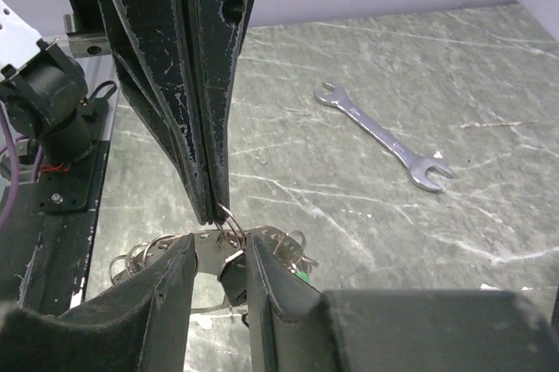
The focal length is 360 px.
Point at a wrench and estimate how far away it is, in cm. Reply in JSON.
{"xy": [420, 163], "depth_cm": 45.2}
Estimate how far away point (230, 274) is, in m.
0.159
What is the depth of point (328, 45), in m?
0.605
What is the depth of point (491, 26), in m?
0.610
